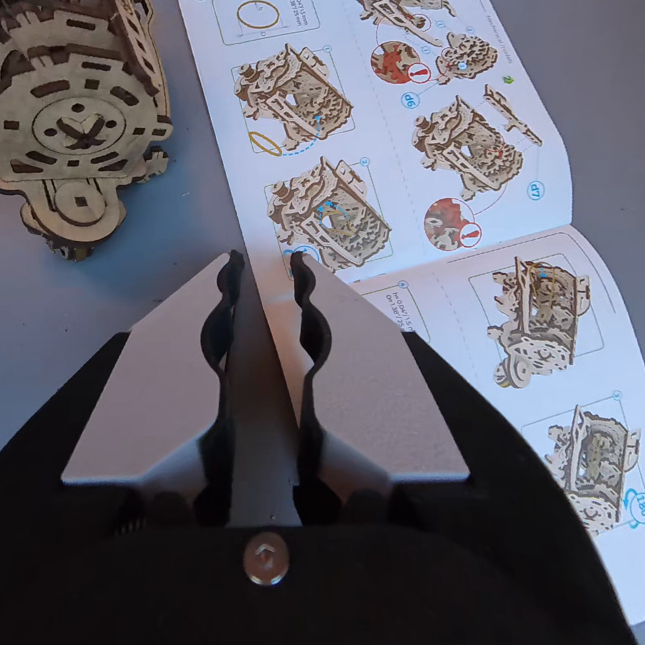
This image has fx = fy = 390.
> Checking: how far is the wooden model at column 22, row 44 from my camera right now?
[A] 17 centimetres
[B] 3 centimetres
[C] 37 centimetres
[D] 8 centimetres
D
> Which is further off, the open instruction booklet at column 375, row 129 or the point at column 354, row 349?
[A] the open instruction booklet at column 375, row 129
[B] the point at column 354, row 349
A
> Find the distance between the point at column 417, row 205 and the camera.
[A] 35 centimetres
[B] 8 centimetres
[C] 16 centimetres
C
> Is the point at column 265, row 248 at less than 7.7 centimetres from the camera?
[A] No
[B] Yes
A
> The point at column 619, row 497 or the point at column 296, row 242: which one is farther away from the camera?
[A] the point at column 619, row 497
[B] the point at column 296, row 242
A
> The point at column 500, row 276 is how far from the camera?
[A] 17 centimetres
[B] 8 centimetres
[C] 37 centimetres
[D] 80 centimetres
A
